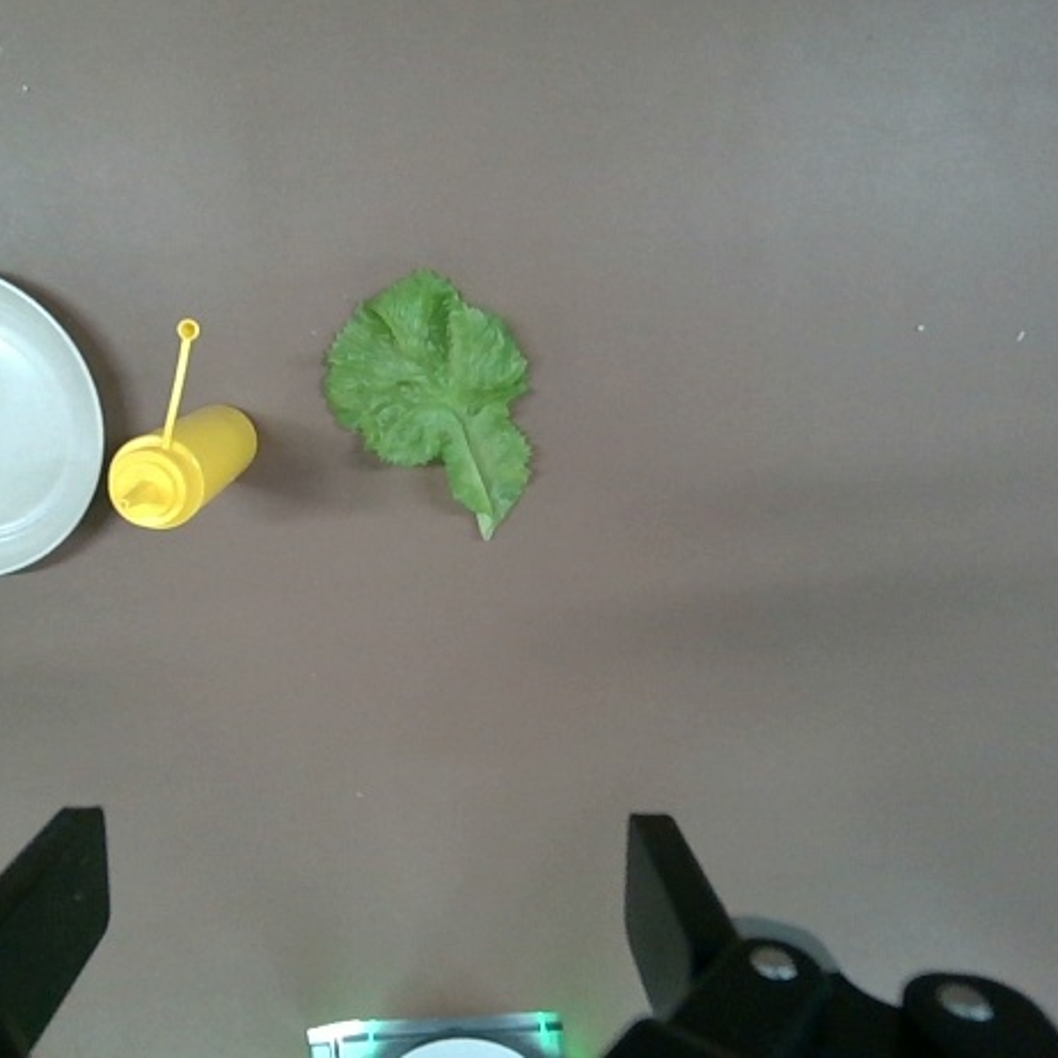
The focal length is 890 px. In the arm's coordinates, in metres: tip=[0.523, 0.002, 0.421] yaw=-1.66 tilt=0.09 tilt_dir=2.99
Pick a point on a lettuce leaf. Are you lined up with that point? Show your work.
Lettuce leaf: pixel (433, 397)
Where the gripper would land: (414, 470)
Error right in the image ≈ 0.014 m
Error up in the image ≈ 0.048 m
Image right, in the arm's axes = (cos(yaw), sin(yaw)) = (cos(-1.66), sin(-1.66)) = (-0.089, -0.996)
Image up, in the arm's axes = (-sin(yaw), cos(yaw)) = (0.996, -0.089)
Move = error right * image right + error up * image up = 0.014 * (-0.089, -0.996) + 0.048 * (0.996, -0.089) = (0.047, -0.018) m
New position = tip + move = (0.523, 0.002) + (0.047, -0.018) = (0.570, -0.016) m
Distance to move = sqrt(0.047^2 + (-0.018)^2) = 0.050 m
Lined up (within 0.02 m)? 0.050 >= 0.02, so no
